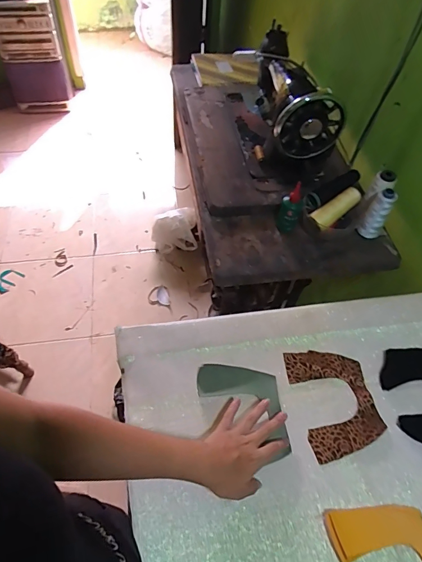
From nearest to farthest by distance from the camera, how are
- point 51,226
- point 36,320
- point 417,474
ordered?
point 417,474, point 36,320, point 51,226

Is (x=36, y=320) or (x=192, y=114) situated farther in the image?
(x=36, y=320)

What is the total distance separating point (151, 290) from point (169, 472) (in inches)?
47.36

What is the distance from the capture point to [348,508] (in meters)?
0.53

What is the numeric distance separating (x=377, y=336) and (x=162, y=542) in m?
0.46

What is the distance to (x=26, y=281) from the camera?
1604mm

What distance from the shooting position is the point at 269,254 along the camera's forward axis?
781 mm

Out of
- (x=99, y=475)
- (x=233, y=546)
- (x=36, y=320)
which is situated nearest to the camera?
(x=99, y=475)

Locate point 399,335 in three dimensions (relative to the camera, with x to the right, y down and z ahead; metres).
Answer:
(0.322, 0.093, 0.672)

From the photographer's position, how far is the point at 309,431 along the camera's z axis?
1.906 ft

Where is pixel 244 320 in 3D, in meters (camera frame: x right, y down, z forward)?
(0.058, 0.069, 0.676)

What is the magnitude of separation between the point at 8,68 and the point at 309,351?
8.396 ft

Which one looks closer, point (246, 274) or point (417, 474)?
point (417, 474)

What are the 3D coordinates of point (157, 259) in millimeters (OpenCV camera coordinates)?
(-241, -96, 1694)

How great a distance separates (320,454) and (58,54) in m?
2.56

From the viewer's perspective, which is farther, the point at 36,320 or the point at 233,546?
the point at 36,320

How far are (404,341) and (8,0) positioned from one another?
8.080 feet

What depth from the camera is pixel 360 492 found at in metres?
0.54

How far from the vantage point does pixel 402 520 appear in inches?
20.33

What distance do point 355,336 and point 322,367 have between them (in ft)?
0.28

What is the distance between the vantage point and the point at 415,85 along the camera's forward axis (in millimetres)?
777

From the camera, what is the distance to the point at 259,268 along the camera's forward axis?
76.6 centimetres

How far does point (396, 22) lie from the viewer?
79.7 cm
